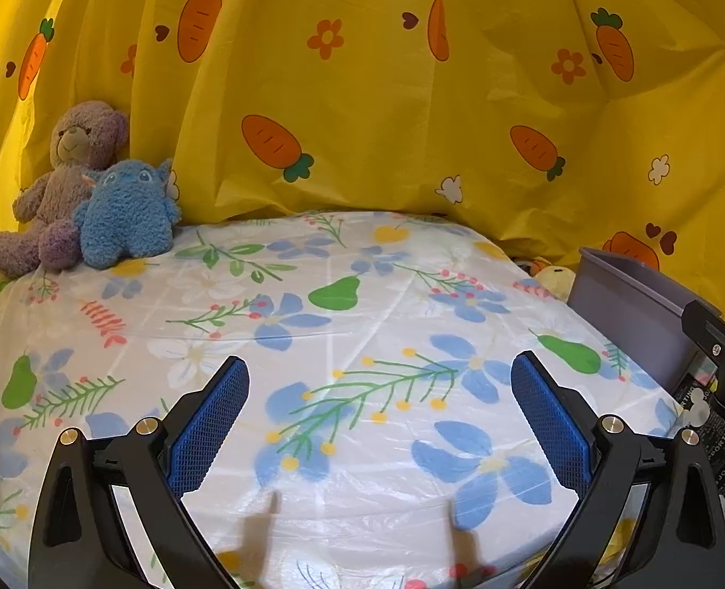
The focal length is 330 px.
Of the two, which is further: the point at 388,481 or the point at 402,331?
the point at 402,331

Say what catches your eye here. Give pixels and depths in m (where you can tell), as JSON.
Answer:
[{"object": "grey bin", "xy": [629, 297], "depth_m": 0.301}, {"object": "blue plush", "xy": [126, 215], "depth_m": 0.400}, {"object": "purple teddy bear", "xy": [65, 186]}, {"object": "table", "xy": [331, 313], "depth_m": 0.364}]

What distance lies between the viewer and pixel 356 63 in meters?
0.46

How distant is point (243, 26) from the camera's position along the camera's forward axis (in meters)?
0.37

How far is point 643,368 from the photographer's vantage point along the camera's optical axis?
0.28 meters

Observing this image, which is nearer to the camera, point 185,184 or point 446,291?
point 446,291

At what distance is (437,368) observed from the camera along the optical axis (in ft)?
0.96

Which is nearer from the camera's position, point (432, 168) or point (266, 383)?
point (266, 383)

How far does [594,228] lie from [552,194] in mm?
134

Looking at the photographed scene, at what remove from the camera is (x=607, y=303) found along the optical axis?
337mm

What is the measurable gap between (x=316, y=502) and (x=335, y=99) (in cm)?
58.6

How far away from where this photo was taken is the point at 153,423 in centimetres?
7.0

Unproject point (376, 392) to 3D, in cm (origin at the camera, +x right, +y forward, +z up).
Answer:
(1.1, 26.4, -8.3)

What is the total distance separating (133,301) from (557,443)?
1.435ft

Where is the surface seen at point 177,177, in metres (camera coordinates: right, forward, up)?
(-0.327, 0.472, 0.195)

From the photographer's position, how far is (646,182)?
1.489ft

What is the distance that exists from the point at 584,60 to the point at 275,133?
677 mm

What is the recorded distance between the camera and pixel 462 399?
0.854ft
